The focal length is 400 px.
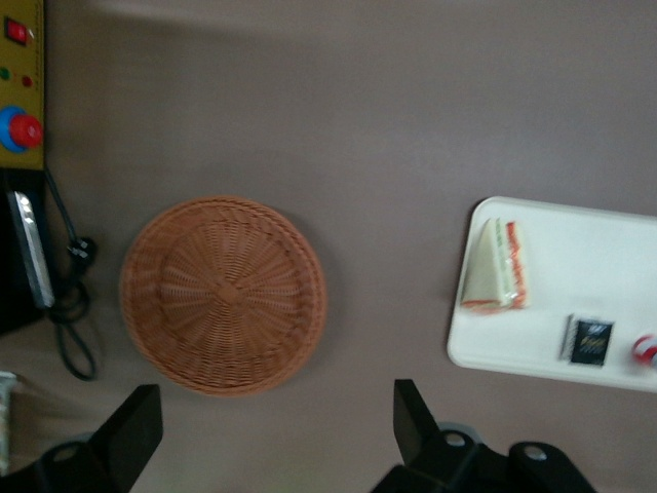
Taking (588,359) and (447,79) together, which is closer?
(447,79)

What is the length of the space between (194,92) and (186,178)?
0.405 ft

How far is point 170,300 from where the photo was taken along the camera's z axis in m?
0.610

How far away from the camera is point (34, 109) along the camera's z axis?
0.552 metres

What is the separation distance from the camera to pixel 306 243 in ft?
1.802

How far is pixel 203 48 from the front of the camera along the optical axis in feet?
1.861

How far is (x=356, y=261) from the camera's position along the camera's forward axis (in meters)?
0.609

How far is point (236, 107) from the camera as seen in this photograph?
578mm

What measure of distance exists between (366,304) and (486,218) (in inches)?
8.73

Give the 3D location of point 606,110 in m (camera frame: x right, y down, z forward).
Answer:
(0.397, -0.205, 0.572)

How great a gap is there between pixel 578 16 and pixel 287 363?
63.9 centimetres

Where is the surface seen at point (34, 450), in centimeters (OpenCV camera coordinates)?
(-49.7, 33.2, 66.4)

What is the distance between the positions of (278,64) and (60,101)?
326mm

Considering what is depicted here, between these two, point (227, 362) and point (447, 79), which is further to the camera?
point (227, 362)

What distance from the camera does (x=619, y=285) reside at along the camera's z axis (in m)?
0.606

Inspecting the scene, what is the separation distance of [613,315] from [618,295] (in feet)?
0.108

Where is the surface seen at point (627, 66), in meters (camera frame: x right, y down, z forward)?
(0.420, -0.263, 0.563)

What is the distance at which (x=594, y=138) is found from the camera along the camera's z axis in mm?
578

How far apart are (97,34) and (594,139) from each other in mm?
735

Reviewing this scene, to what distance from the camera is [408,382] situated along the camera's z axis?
0.141 meters
